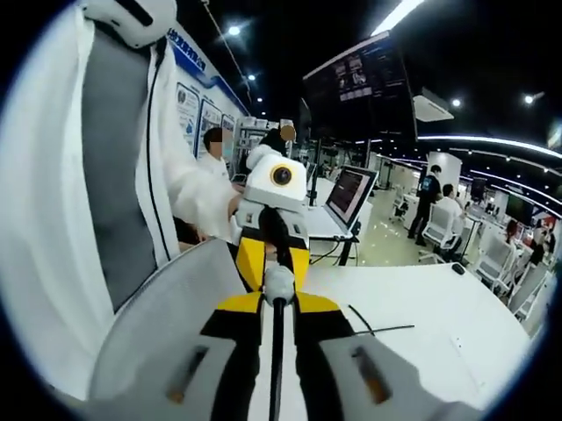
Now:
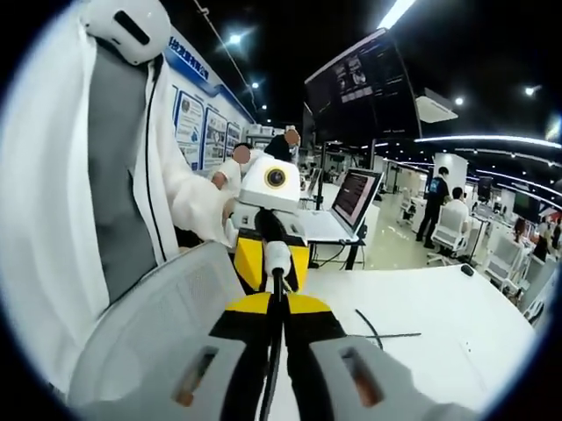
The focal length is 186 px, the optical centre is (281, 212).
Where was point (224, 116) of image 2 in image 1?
[219, 108]
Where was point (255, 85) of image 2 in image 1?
[252, 77]
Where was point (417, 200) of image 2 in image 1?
[410, 197]
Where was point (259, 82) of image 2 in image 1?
[256, 74]
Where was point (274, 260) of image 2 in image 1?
moved
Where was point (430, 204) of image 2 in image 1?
[423, 202]
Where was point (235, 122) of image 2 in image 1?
[230, 114]
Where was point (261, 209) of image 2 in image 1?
[265, 207]
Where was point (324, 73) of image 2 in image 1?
[324, 70]
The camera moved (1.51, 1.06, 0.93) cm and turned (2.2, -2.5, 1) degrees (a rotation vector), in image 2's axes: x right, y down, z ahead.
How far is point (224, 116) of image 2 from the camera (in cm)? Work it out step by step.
Same point in image 1: (219, 108)
Lens distortion: too large to triangulate
Depth by eye: about 292.4 cm
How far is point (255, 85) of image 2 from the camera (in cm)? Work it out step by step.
Same point in image 1: (252, 77)
Lens distortion: too large to triangulate
Depth by eye: about 336.0 cm
